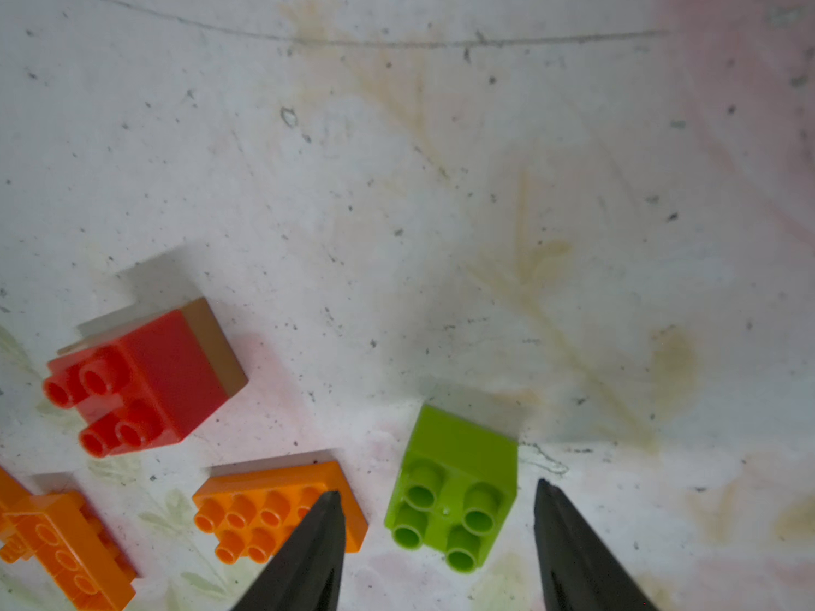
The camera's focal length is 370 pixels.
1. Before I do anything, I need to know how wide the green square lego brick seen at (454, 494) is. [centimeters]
2.9 centimeters
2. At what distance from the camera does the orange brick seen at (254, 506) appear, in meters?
0.137 meters
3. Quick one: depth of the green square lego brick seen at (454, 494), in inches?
3.8 inches
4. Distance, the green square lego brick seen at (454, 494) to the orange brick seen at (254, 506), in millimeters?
86 millimeters
